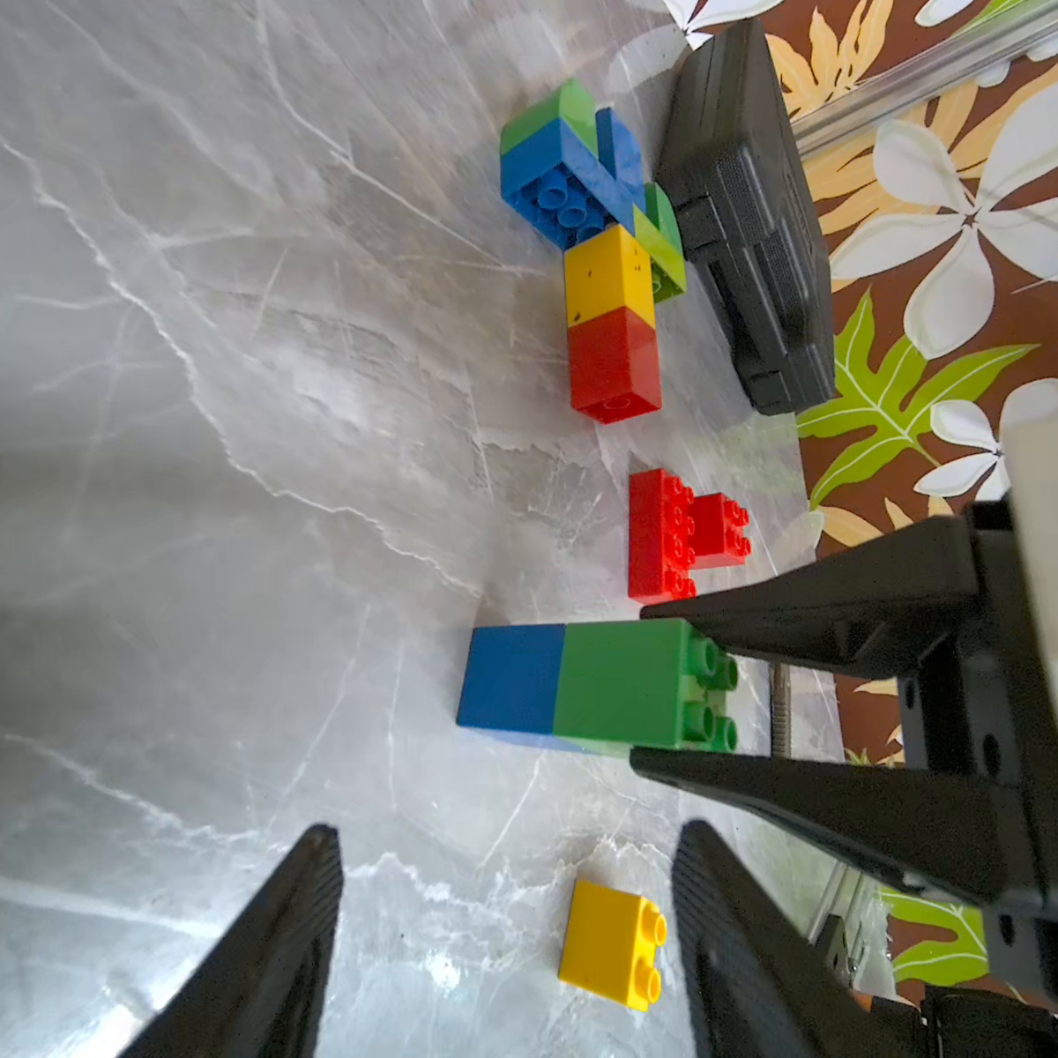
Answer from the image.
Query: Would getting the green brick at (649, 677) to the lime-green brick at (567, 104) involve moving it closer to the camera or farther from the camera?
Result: Farther
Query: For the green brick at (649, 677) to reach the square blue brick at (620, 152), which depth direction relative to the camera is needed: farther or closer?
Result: Farther
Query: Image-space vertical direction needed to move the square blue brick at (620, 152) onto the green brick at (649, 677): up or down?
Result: Down
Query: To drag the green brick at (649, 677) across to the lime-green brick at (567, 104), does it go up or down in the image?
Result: Up
